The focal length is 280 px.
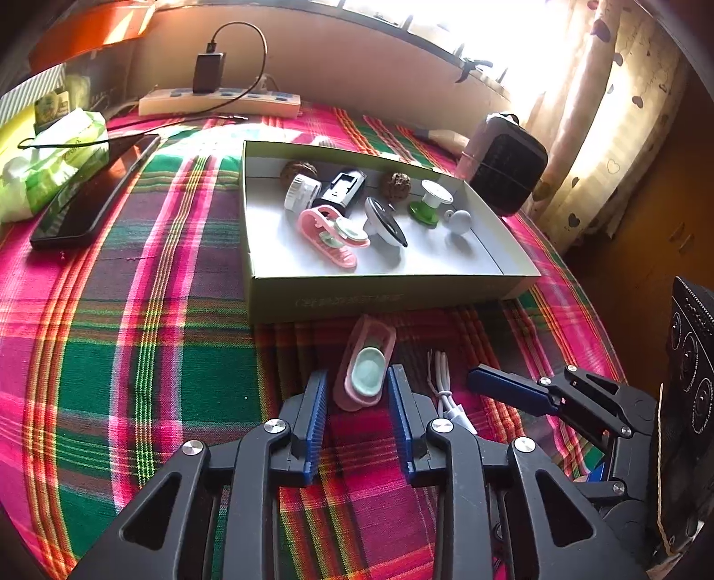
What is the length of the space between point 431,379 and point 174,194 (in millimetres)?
223

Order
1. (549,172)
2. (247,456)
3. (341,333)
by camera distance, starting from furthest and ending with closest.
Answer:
(549,172) > (341,333) > (247,456)

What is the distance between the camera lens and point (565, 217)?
2.334 feet

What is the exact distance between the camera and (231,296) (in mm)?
136

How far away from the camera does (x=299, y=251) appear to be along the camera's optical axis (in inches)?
6.70

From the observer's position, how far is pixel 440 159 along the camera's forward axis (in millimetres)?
432

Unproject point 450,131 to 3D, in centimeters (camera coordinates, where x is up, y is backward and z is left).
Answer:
(35.3, -46.2, -19.2)

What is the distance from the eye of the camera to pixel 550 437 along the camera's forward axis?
152 millimetres

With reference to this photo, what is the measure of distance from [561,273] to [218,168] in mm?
469

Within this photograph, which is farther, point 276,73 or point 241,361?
point 276,73

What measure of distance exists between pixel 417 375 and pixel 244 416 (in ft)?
0.31

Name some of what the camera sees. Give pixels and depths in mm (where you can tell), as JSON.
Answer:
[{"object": "cable", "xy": [446, 393]}, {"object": "charger", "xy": [209, 73]}, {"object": "green tissue pack", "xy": [49, 161]}, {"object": "shallow green box", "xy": [384, 295], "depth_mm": 143}, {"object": "black phone", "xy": [89, 196]}]

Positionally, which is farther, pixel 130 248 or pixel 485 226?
pixel 485 226

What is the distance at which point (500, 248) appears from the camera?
0.25 m

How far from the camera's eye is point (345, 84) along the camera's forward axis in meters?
0.42

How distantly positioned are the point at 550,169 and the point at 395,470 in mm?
594

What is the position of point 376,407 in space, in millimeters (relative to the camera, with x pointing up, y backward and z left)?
(-51, -129, -10)

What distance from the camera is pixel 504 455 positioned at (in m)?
0.07
